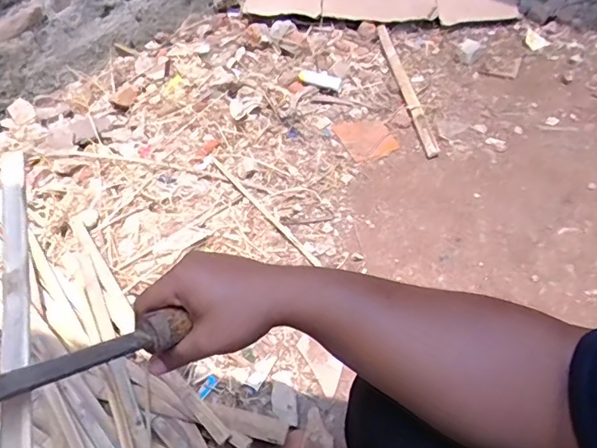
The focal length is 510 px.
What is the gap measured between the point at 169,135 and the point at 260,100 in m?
0.249

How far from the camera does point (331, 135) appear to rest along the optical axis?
4.317ft

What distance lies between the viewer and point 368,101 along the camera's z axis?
1.391m

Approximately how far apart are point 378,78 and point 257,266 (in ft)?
3.708

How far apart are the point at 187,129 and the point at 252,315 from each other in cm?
100.5

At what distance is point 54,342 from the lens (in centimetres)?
90.7

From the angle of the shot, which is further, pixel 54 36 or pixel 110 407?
pixel 54 36

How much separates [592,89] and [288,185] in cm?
96.6

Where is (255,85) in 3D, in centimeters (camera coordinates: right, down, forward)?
(-11.6, -37.4, 138.6)

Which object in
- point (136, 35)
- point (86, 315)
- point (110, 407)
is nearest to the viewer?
point (110, 407)

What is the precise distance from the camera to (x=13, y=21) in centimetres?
132.9

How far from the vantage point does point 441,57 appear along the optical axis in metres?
1.538

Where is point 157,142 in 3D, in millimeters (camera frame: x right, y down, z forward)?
(-355, -205, 1296)

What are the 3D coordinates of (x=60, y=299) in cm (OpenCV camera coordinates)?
(-46.9, 14.8, 101.2)

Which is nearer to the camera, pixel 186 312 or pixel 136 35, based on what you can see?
pixel 186 312

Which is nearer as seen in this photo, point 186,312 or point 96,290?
point 186,312

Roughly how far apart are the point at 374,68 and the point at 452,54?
25.1cm

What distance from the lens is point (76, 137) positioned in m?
1.324

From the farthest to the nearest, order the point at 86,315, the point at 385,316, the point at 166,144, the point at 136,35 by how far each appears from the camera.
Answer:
the point at 136,35
the point at 166,144
the point at 86,315
the point at 385,316

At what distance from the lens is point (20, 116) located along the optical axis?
55.63 inches

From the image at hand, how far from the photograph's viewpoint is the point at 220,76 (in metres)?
1.456

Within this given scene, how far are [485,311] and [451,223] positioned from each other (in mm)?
704

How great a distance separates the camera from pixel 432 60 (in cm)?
153.1
